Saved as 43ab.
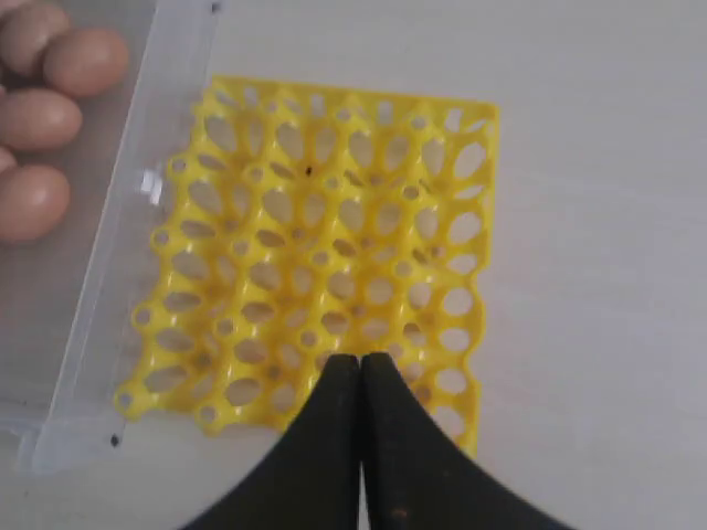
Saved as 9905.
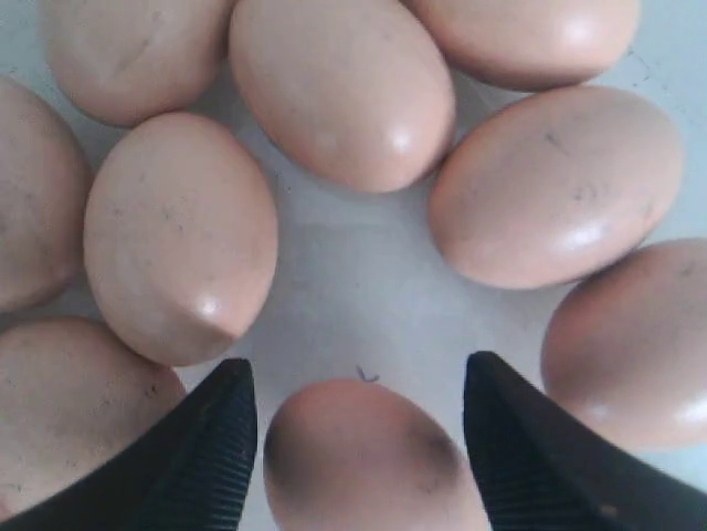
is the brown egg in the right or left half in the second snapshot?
Right.
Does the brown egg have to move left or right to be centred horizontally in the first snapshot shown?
Right.
